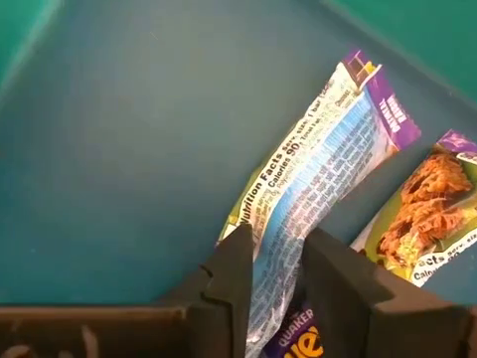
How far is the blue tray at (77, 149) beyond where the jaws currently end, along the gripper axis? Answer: The along-axis distance from the fingertips to the blue tray at (77, 149) works out to 0.019 m.
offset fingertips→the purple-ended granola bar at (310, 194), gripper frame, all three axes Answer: To bring the fingertips to the purple-ended granola bar at (310, 194), the gripper must move 0.011 m to the right, 0.013 m up and 0.005 m forward.
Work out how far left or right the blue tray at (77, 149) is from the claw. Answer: The TCP must translate sideways to align with the blue tray at (77, 149), by 0.074 m to the left.
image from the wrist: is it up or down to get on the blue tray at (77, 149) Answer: Aiming the end effector at the blue tray at (77, 149) requires, in the camera image, a move up.
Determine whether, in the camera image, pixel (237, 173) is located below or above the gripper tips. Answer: In the camera image, pixel (237, 173) is above the gripper tips.
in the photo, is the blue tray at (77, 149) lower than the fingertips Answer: No.
